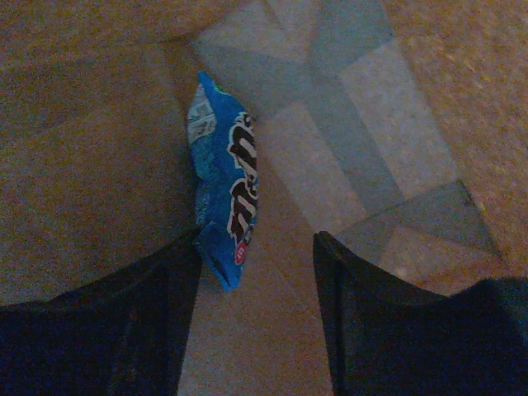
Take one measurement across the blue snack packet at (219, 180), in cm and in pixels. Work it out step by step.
Actual size: about 3.5 cm
Opposite edges: (197, 182), (257, 178)
Apparent size = sqrt((257 - 197)^2 + (182 - 178)^2) = 60 px
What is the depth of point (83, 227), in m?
0.133
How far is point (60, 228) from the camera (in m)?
0.125
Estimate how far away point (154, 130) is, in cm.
17.9
